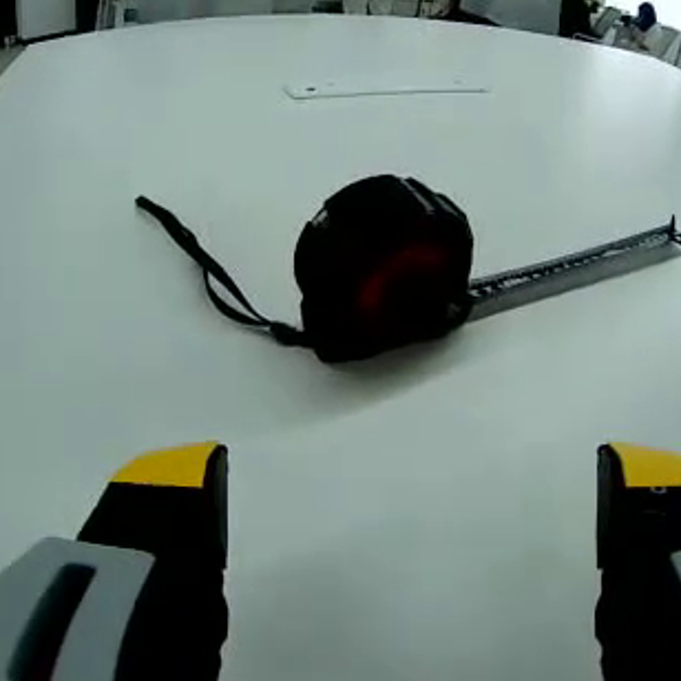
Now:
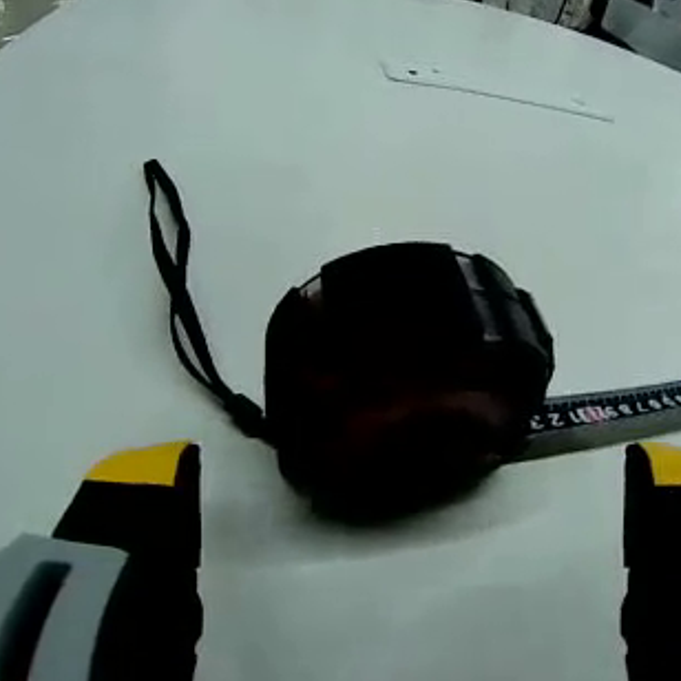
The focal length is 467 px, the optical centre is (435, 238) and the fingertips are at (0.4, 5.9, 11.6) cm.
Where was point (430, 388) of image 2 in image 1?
[407, 246]
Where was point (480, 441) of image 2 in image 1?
[441, 290]
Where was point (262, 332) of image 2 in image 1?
[289, 266]
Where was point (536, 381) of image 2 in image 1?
[466, 240]
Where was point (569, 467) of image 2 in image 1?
[505, 321]
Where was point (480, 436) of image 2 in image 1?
[440, 286]
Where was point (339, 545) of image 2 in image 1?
[356, 401]
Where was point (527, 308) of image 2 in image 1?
[450, 201]
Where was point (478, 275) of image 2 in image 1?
[417, 187]
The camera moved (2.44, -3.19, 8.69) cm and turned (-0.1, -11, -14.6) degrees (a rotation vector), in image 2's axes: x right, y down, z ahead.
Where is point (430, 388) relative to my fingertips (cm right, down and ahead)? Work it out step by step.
Same point in image 1: (407, 246)
Lens distortion: small
With the camera's turn undone = (407, 246) rotated by (0.1, 11, 14.6) degrees = (495, 249)
Parallax in y = 249 - 388 = -139 px
Pixels from centre = 249 - 238 = 11 px
Depth = (focal length · move down - pixels from centre · move ahead) / parallax = (467 · (-3.19) - 11 · 8.69) / (-139) = (-1489.73 - 95.59) / (-139) = -1585.32 / (-139) = 11.4 cm
Right of the camera = (x - centre x) · depth / focal length = (430 - 435) · 11.4 / 467 = -0.1 cm
Down from the camera = (y - centre y) · depth / focal length = (388 - 238) · 11.4 / 467 = 3.7 cm
Offset = (right, down, depth) - fingertips = (-0.1, 3.7, 11.4) - (0.4, 5.9, 11.6) = (-0.5, -2.2, -0.2) cm
Between the fingers? no
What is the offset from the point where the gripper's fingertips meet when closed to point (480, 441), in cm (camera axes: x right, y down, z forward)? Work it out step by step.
Same point in image 1: (441, 290)
Lens distortion: too large to triangulate
Estimated depth ≈ 12.9 cm
Right of the camera ≈ 1.3 cm
Down from the camera ≈ 6.0 cm
Offset = (right, down, depth) - fingertips = (1.3, 6.0, 12.9) - (0.4, 5.9, 11.6) = (0.9, 0.1, 1.3) cm
Between the fingers? maybe
